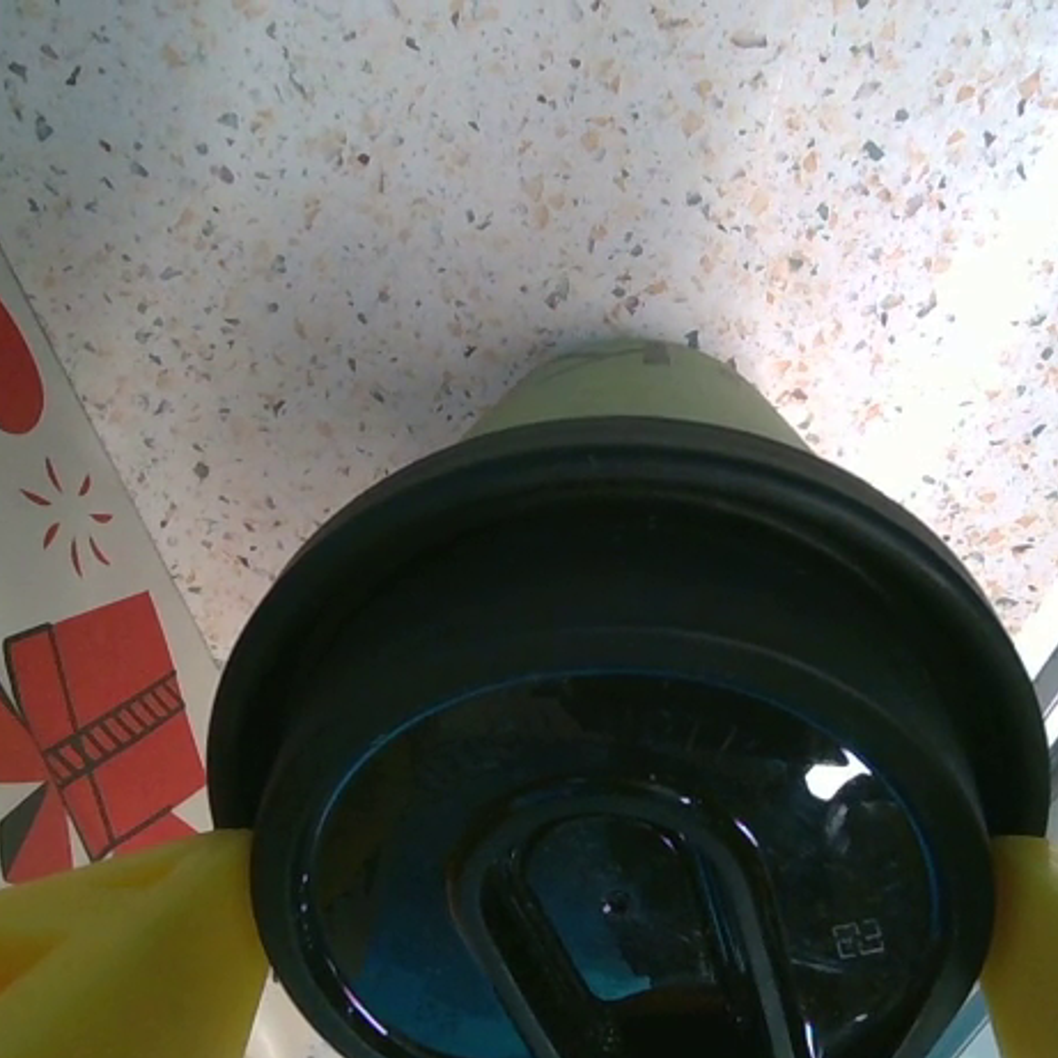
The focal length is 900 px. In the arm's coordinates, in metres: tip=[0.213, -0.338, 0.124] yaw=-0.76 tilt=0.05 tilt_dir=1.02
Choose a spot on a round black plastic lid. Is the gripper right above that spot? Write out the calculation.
Round black plastic lid: at (634, 689)
Going straight down, the gripper lands at: (620, 877)
Error right in the picture ≈ 0.001 m
Error up in the picture ≈ 0.028 m
Picture right, in the arm's axes = (cos(yaw), sin(yaw)) = (cos(-0.76), sin(-0.76)) = (0.725, -0.689)
Picture up, in the arm's axes = (-sin(yaw), cos(yaw)) = (0.689, 0.725)
Move = error right × picture right + error up × picture up = 0.001 × (0.725, -0.689) + 0.028 × (0.689, 0.725) = (0.020, 0.020) m
Target = tip + move = (0.213, -0.338) + (0.020, 0.020) = (0.233, -0.318) m
Distance to move = √(0.020² + 0.020²) = 0.028 m
Lined up (within 0.02 m)? 0.028 ≥ 0.02, so no
